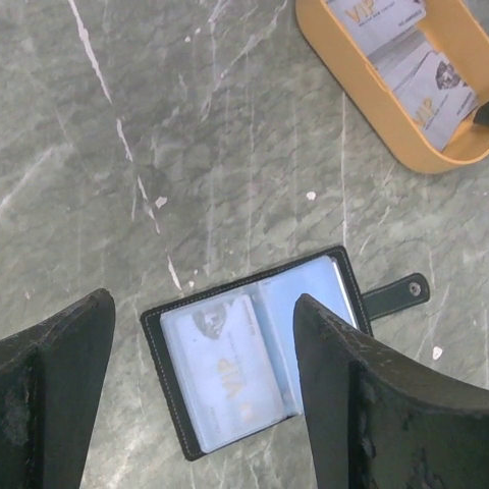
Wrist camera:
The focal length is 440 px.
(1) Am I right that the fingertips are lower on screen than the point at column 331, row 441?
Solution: Nope.
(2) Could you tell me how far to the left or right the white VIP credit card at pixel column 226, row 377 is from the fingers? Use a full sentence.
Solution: Lining my fingers up with the white VIP credit card at pixel column 226, row 377 takes a sideways move of 1.0 cm to the right.
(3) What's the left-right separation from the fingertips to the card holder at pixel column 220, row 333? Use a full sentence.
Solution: Relative to the jaws, the side-to-side position of the card holder at pixel column 220, row 333 is 0.5 cm to the right.
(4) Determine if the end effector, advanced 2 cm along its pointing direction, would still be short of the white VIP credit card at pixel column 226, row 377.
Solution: Yep
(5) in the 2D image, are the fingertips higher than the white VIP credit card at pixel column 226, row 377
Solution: Yep.
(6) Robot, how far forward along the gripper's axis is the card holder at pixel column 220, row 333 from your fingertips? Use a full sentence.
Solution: The axial distance from the jaws to the card holder at pixel column 220, row 333 is 6.1 cm.
